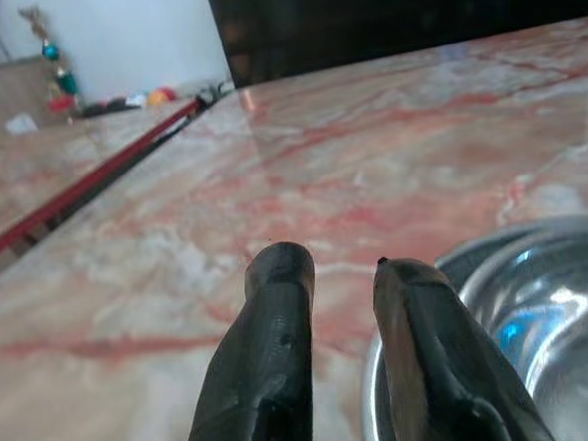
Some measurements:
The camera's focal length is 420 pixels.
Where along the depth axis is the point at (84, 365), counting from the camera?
About 25.6 cm.

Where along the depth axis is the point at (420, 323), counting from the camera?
About 7.0 cm.

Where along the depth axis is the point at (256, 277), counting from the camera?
About 9.0 cm.

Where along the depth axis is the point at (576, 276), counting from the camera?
About 17.1 cm.

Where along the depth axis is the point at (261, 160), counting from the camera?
About 48.6 cm.

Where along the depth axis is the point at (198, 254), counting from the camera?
About 33.4 cm.

